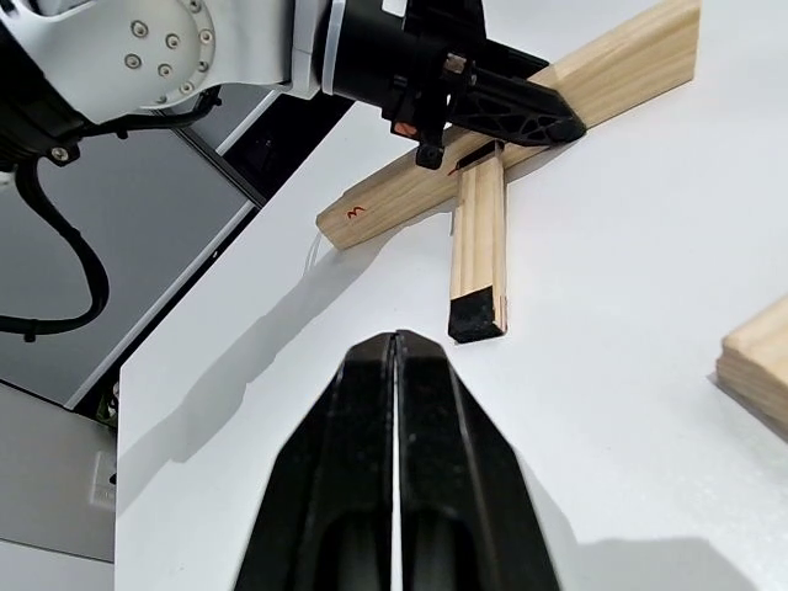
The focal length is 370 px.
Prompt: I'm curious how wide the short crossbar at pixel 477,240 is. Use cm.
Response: 3.0 centimeters.

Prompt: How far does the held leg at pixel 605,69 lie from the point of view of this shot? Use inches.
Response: 7.6 inches.

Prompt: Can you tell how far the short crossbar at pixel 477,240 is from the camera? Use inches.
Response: 8.0 inches.

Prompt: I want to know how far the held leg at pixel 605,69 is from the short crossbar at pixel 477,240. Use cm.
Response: 10.8 centimeters.

